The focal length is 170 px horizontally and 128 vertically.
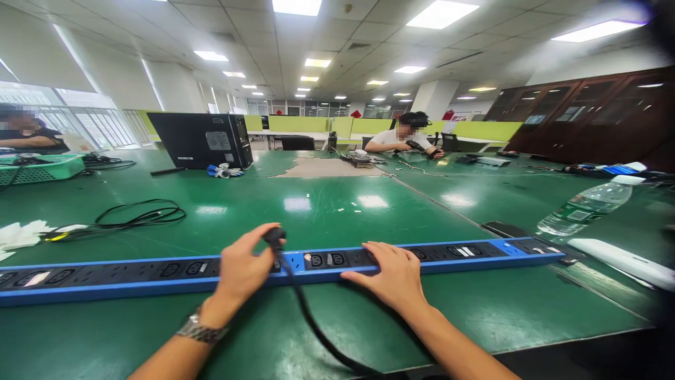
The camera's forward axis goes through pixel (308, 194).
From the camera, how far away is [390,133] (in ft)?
5.527

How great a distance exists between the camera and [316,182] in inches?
31.93

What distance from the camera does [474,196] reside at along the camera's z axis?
736mm

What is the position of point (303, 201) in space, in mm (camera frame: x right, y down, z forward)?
(-20, 37, 624)

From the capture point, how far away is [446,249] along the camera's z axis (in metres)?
0.354

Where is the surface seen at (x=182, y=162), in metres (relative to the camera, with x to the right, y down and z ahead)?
(-0.754, -0.248, 0.983)

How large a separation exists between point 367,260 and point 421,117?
1776 millimetres

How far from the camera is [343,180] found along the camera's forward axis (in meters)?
0.850

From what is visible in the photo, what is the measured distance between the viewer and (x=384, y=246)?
33.0cm

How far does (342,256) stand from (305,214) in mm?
237

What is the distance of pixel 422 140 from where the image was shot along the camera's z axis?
1534 millimetres

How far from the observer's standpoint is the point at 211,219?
0.504 m

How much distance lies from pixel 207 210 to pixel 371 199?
1.933ft

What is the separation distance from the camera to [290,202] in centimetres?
60.6

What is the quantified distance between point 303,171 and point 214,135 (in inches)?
20.79

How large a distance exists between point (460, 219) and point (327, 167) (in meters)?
0.714

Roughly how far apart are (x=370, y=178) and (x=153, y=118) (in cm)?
114.1

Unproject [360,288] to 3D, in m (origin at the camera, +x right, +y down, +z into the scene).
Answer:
(0.093, 0.230, 0.303)
